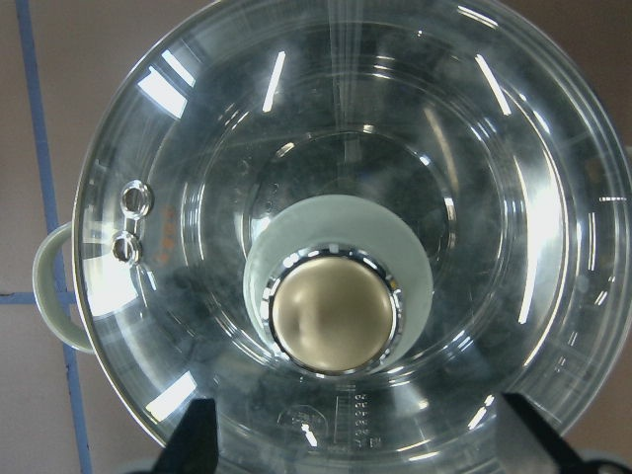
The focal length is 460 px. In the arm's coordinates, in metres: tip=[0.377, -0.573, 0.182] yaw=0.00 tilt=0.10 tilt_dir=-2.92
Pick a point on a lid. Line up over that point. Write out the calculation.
Lid: pixel (435, 114)
Spot straight below the gripper: (358, 287)
Error right in the image ≈ 0.046 m
Error up in the image ≈ 0.116 m
Image right, in the arm's axes = (cos(yaw), sin(yaw)) = (cos(0.00), sin(0.00)) = (1.000, 0.000)
Image up, in the arm's axes = (-sin(yaw), cos(yaw)) = (0.000, 1.000)
Move = error right × image right + error up × image up = 0.046 × (1.000, 0.000) + 0.116 × (0.000, 1.000) = (0.046, 0.116) m
New position = tip + move = (0.377, -0.573) + (0.046, 0.116) = (0.423, -0.457) m
Length of the move = √(0.046² + 0.116²) = 0.125 m
Already lined up (within 0.02 m)? 0.125 ≥ 0.02, so no
